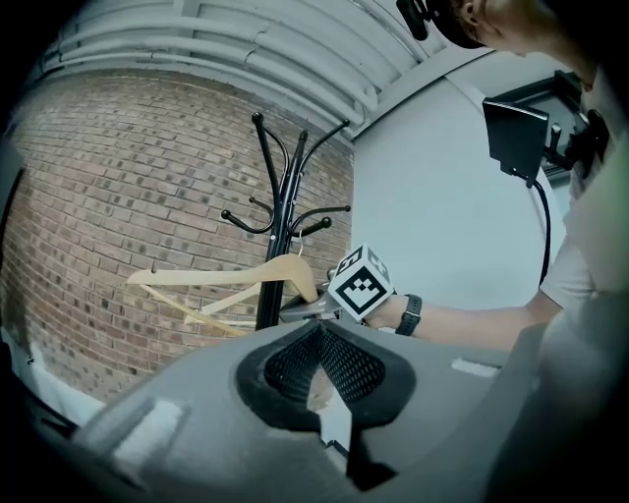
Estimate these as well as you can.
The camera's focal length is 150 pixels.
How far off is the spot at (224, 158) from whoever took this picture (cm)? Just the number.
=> 63.5
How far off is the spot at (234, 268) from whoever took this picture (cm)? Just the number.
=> 61.9
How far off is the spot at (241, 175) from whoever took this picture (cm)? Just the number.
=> 67.8
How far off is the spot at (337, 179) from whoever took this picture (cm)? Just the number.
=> 105.6
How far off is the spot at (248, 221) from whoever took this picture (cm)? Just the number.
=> 67.8
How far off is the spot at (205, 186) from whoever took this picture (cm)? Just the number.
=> 57.9
